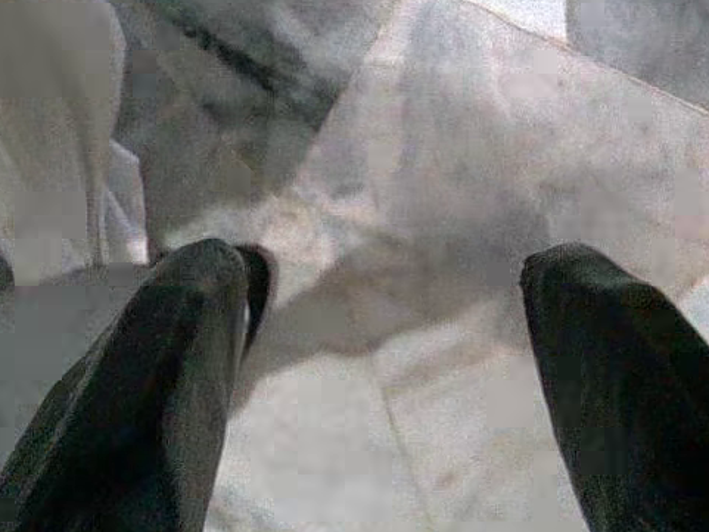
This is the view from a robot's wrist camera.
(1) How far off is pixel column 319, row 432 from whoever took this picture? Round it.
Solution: 0.63 m
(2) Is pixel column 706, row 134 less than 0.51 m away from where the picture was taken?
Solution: No
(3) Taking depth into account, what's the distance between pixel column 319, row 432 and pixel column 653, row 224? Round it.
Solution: 0.43 m
